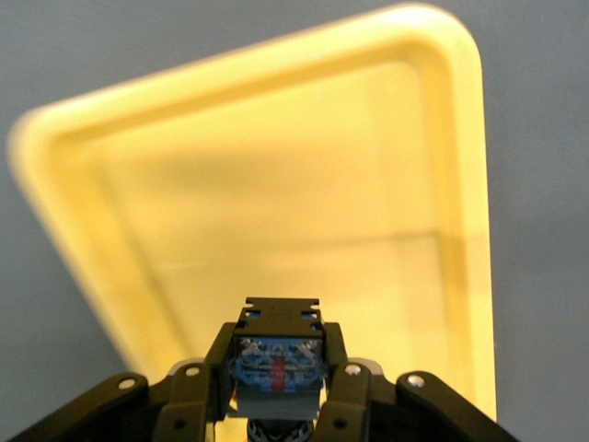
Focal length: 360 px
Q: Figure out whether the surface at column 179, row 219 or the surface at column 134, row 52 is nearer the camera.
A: surface at column 134, row 52
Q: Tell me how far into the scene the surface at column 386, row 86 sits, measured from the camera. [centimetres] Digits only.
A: 20.7
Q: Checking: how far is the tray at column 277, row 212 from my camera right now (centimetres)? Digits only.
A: 24.3
